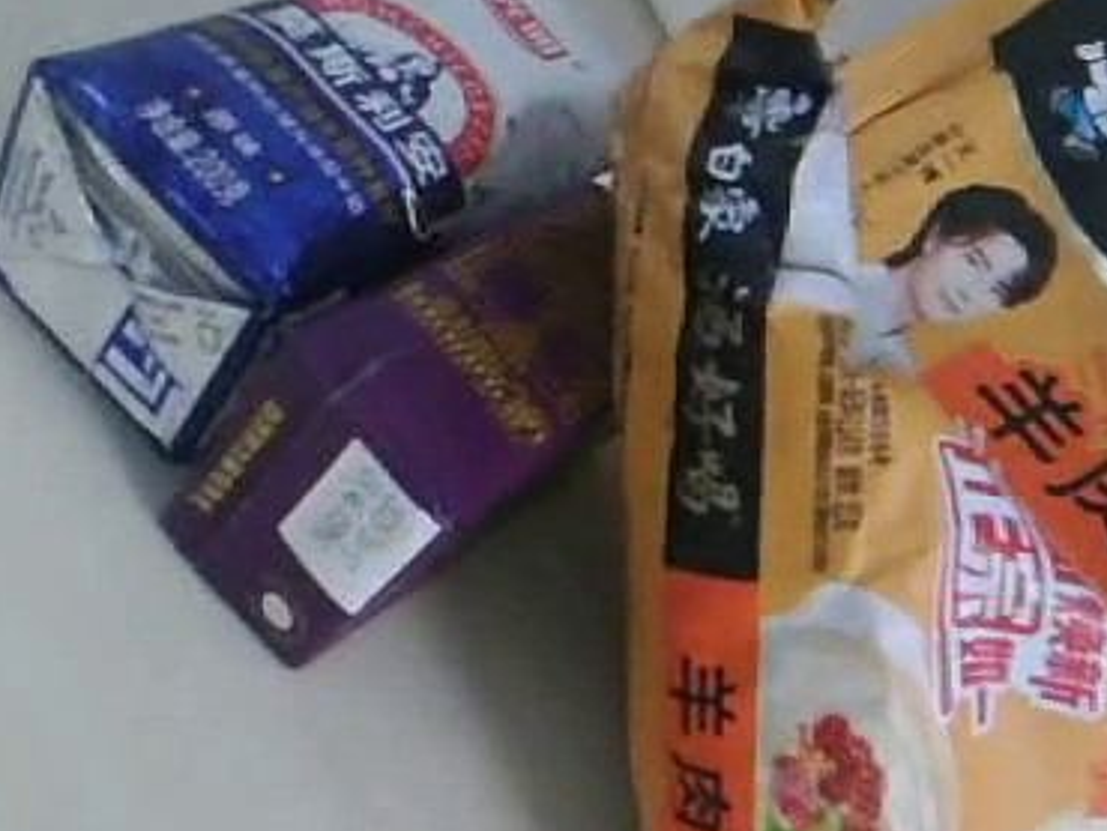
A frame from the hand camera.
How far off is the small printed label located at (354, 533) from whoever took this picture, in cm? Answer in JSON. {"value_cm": 19.5}
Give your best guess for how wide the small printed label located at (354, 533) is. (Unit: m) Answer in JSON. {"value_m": 0.016}
